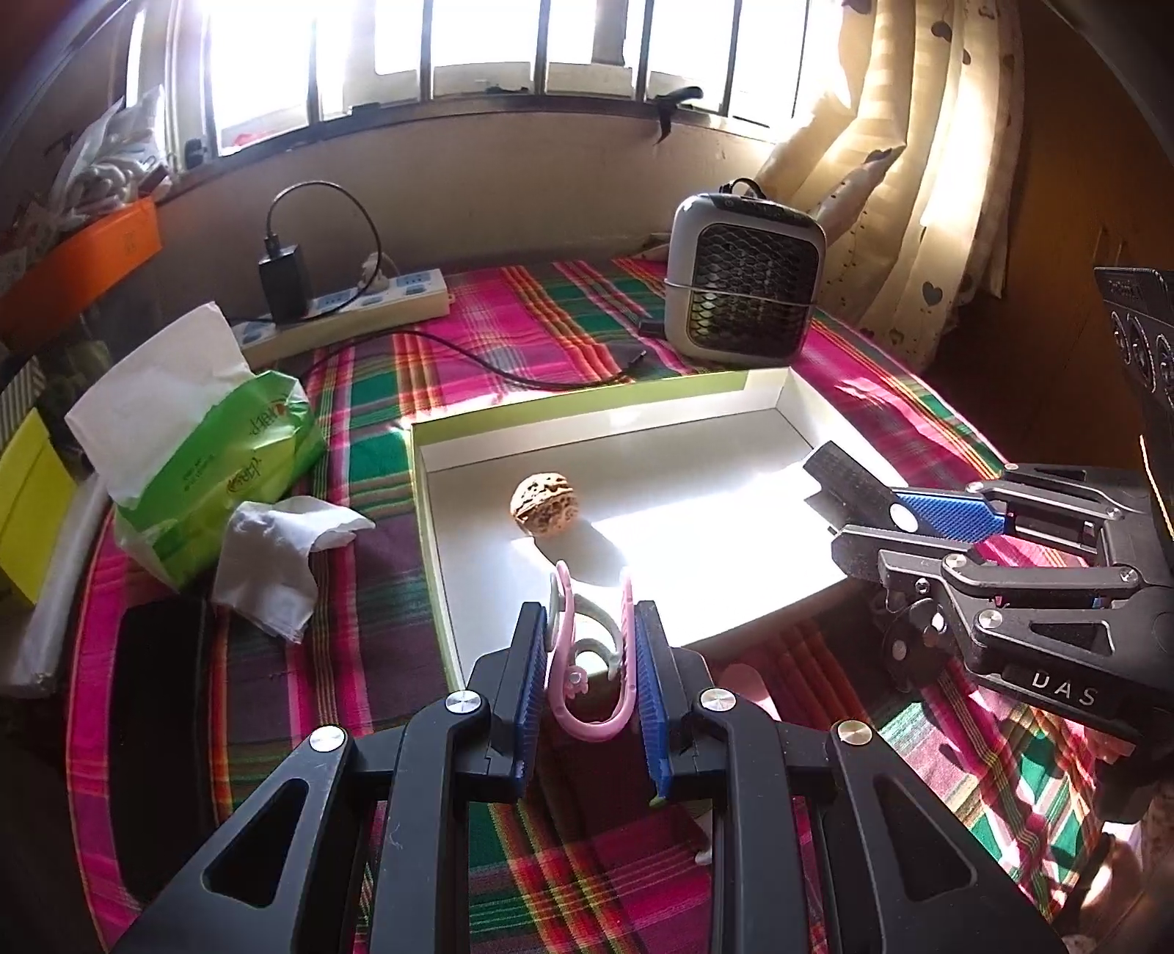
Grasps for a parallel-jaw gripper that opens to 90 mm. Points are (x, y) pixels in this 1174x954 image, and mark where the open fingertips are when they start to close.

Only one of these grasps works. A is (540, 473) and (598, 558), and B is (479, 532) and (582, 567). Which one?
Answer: A

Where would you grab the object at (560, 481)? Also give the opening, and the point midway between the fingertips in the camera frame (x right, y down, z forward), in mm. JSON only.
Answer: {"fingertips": [[490, 521], [599, 519]], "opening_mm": 52, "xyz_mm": [-20, 10, 214]}

